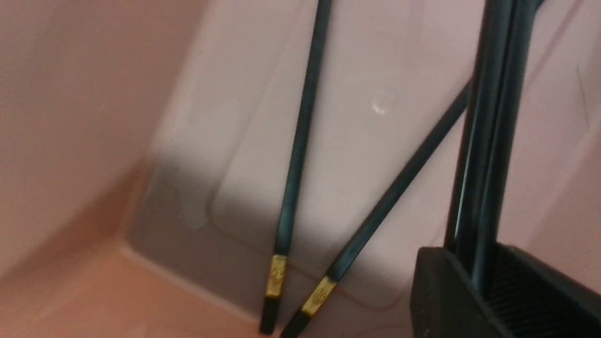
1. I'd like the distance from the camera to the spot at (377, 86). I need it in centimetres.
19 centimetres
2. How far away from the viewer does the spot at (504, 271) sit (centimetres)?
10 centimetres
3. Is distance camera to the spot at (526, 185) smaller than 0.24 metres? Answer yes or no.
Yes
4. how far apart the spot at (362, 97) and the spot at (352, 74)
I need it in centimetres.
1 centimetre
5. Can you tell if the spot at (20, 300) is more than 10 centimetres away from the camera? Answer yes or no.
Yes
